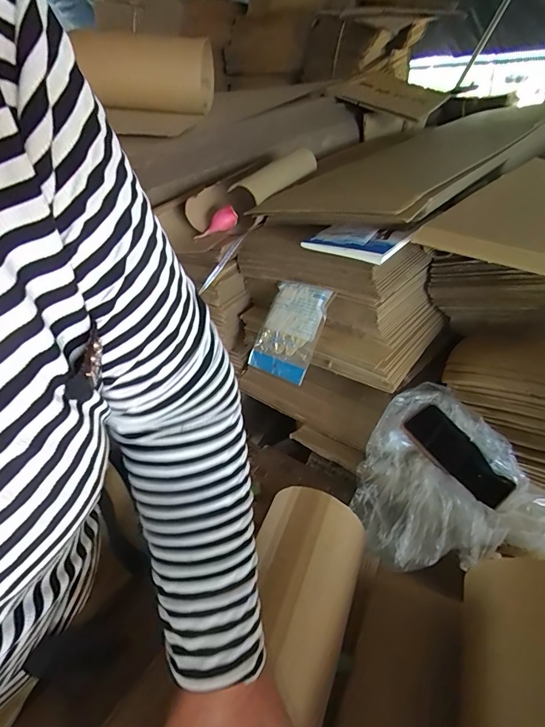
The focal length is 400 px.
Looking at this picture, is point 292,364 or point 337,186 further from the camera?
point 337,186

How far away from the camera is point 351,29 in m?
1.712

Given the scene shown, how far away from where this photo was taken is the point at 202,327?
0.290 m

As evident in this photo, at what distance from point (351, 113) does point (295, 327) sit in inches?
47.09

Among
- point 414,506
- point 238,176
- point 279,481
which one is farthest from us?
point 238,176

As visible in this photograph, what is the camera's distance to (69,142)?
0.174 metres

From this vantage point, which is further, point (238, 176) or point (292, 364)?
point (238, 176)

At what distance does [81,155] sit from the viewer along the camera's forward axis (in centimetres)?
17.9

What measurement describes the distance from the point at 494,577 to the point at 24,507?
0.481m

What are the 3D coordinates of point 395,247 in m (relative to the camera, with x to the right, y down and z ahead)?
(0.194, -0.184, 0.633)

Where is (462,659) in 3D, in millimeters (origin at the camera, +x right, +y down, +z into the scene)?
(203, 316, 426)

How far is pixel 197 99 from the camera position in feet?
3.912

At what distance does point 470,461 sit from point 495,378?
5.23 inches

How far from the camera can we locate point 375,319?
2.208ft

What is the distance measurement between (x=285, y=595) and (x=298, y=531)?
0.069m

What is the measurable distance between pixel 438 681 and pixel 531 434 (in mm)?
348

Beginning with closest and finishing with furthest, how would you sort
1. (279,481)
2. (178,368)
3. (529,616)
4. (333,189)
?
1. (178,368)
2. (529,616)
3. (279,481)
4. (333,189)

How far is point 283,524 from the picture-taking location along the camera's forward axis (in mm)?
490

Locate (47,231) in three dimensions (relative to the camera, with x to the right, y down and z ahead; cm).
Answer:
(-9.6, -5.6, 17.0)

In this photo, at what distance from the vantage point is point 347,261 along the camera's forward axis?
0.687 meters

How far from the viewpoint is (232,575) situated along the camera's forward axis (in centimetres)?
31.2

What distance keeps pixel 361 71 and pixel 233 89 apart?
0.849m

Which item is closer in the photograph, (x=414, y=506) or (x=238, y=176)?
(x=414, y=506)
